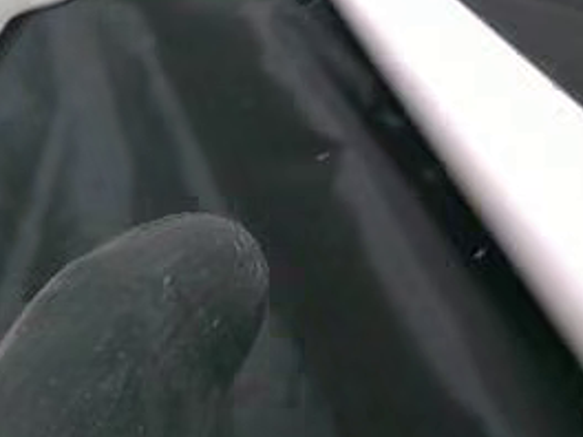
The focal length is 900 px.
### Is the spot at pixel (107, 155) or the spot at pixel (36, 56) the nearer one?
The spot at pixel (107, 155).

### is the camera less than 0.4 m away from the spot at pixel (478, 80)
Yes.

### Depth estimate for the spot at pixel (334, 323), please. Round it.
0.18 m.

